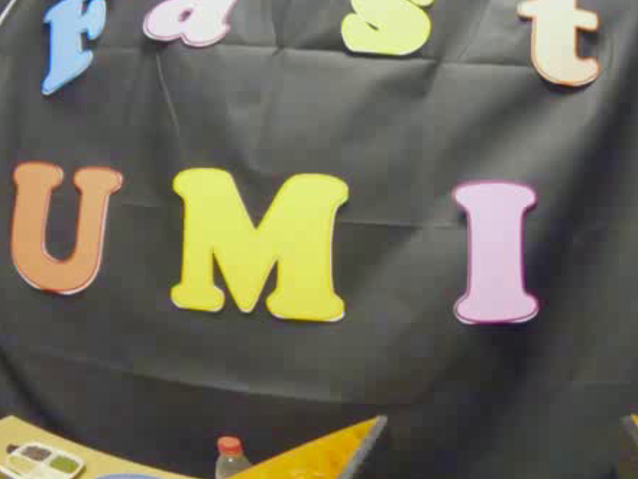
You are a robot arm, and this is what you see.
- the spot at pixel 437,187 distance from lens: 87.2 cm.
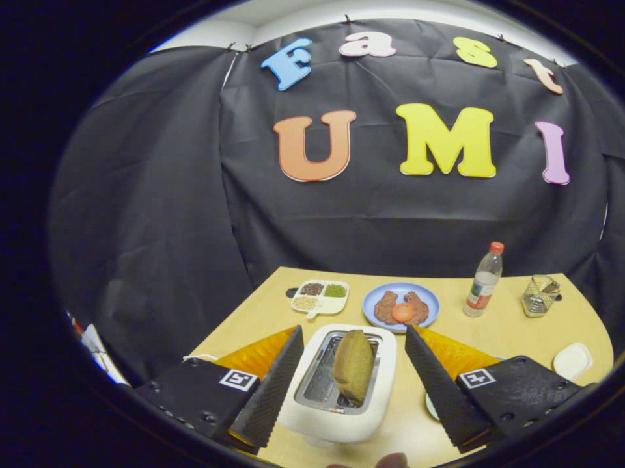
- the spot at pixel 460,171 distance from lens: 57.5 cm.
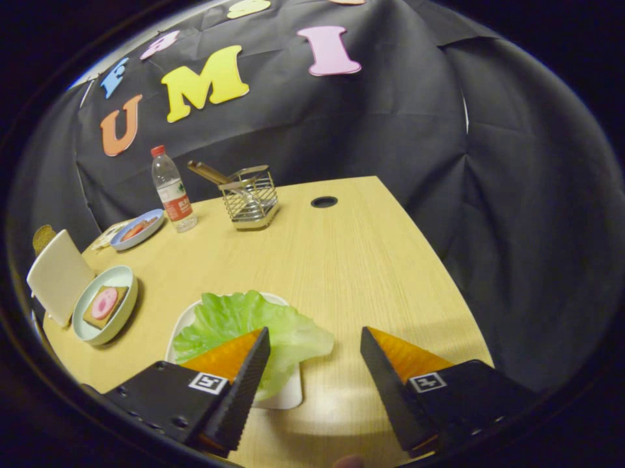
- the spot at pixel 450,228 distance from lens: 73.9 cm.
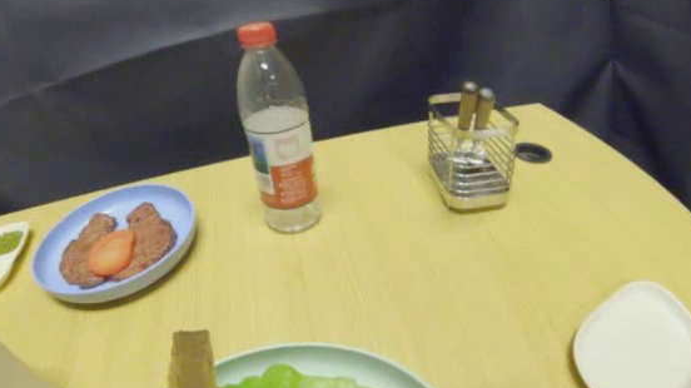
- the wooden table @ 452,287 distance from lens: 34.4 cm.
